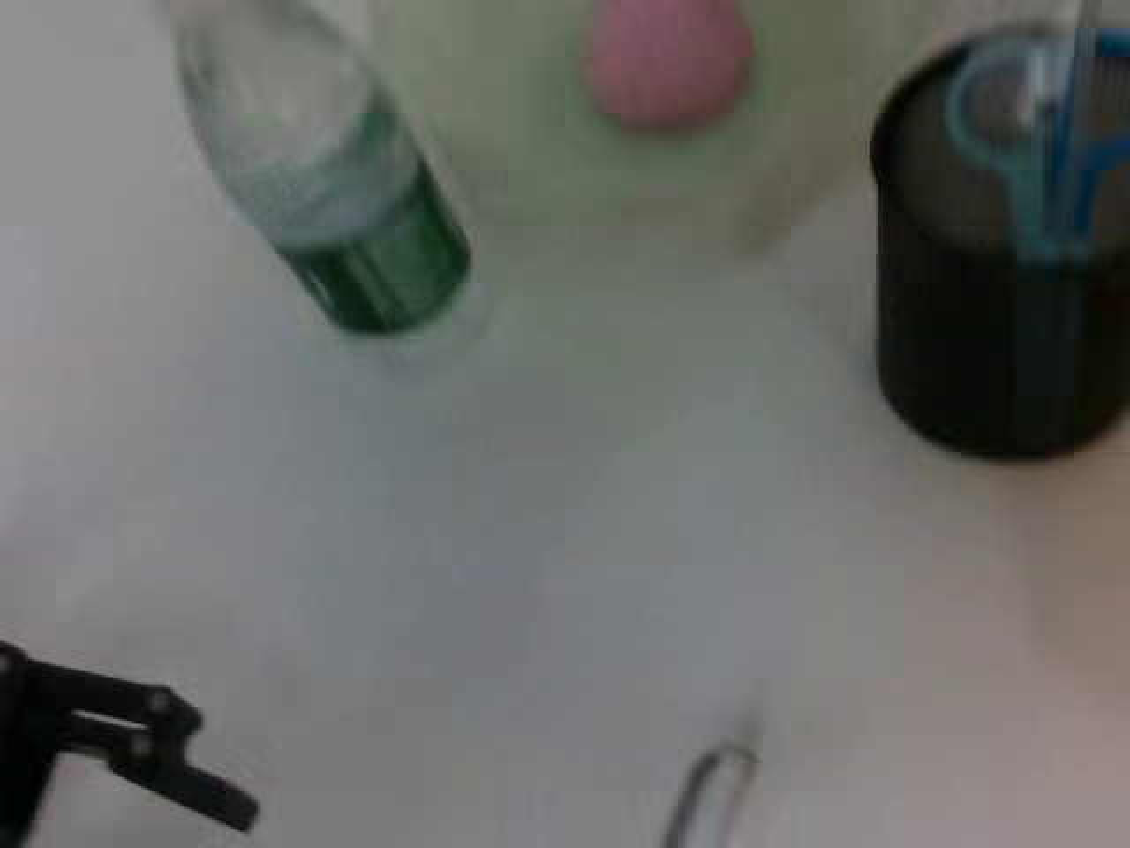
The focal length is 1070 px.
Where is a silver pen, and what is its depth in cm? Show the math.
Position in the image: (705, 797)
Endpoints: (690, 769), (748, 790)
Apparent size = √((748 − 690)² + (790 − 769)²) = 62 px
True size ≈ 1.6 cm
Depth = focal length × true size / apparent size = 1070 × 1.6 / 62 = 27.6 cm
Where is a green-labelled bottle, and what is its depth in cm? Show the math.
Position in the image: (338, 196)
Endpoints: (233, 204), (394, 108)
Apparent size = √((394 − 233)² + (204 − 108)²) = 187 px
True size ≈ 5.9 cm
Depth = focal length × true size / apparent size = 1070 × 5.9 / 187 = 33.8 cm
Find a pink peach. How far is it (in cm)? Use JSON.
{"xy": [670, 53], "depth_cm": 40.5}
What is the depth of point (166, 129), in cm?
53.3
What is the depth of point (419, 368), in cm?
40.4
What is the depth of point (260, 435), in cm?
41.2
